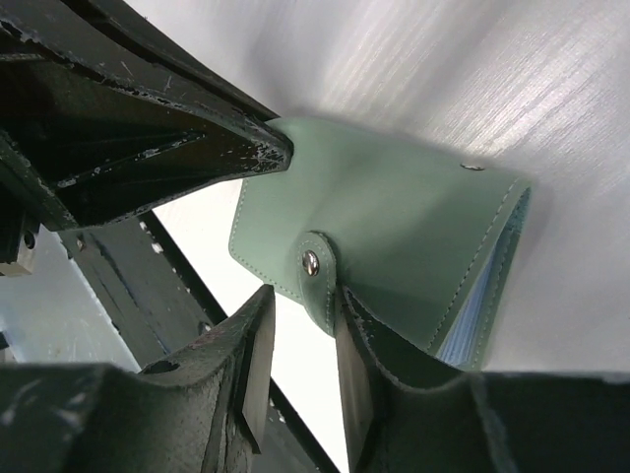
Are the camera and the spot at (350, 431) separated by more than 20 centimeters? Write 1 for yes and 0 for no.
0
Which is the closer of the two, the spot at (386, 116) or the spot at (512, 20)?
the spot at (512, 20)
How far is the spot at (30, 315) from me, looking through this camera, in cm? Roughly is fine.
49 centimeters
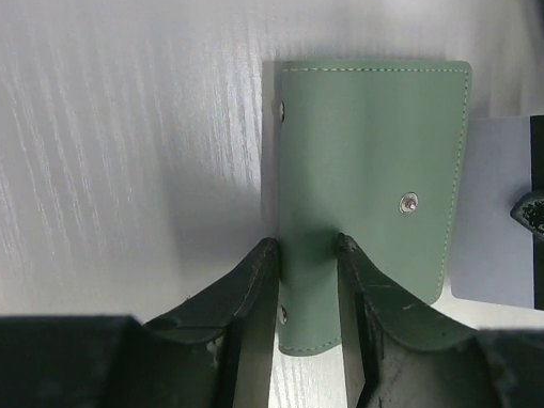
Are the camera and the spot at (326, 128) separated by more than 30 centimeters? Write 1 for yes and 0 for no.
0
Which is the closer of the two, the spot at (258, 136) or the spot at (491, 339)?
the spot at (491, 339)
How far is the spot at (226, 189) from me, looking through this camera, in cm? Roughly is fine.
14 centimeters
